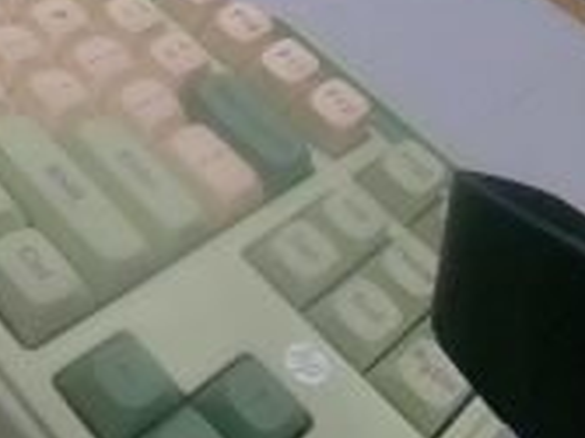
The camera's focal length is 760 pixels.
Between point (422, 61) and point (246, 176), which is nearer the lens?
a: point (246, 176) b: point (422, 61)
=> a
What's the depth to point (229, 411)?
a: 14.8 centimeters b: 9.2 centimeters c: 5.7 centimeters d: 3.5 centimeters
=> a
If I'm looking through this camera, how far away is point (180, 243)?
a: 8.4 centimeters b: 17.2 centimeters
=> b
Tell me how far into the scene point (22, 219) sits, measured from the camera.
a: 15.7 centimeters b: 34.1 centimeters c: 7.2 centimeters d: 3.3 centimeters
=> a
Along the viewing direction, how far away is point (271, 215)?
a: 19.3 centimeters b: 11.2 centimeters c: 6.5 centimeters d: 3.7 centimeters
=> a
Estimate, in the real 3D scene, the distance from point (422, 61) to point (180, 243).
a: 9.1 centimeters b: 89.6 centimeters c: 19.6 centimeters d: 41.9 centimeters
=> c
